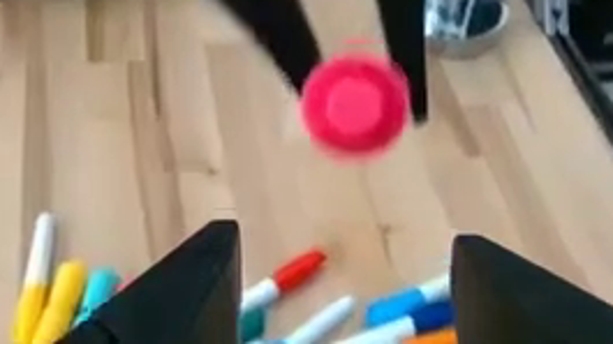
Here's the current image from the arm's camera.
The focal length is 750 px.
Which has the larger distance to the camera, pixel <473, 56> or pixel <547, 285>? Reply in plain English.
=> Pixel <473, 56>.
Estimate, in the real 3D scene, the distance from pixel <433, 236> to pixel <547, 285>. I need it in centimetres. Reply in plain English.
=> Straight line: 39 cm.
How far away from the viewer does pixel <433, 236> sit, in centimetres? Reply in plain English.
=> 48 cm.
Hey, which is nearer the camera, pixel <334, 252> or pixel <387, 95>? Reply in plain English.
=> Pixel <387, 95>, I think.
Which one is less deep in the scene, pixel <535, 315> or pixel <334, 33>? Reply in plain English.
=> It looks like pixel <535, 315> is nearer.
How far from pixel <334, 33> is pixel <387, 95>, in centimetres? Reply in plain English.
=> Roughly 47 cm.
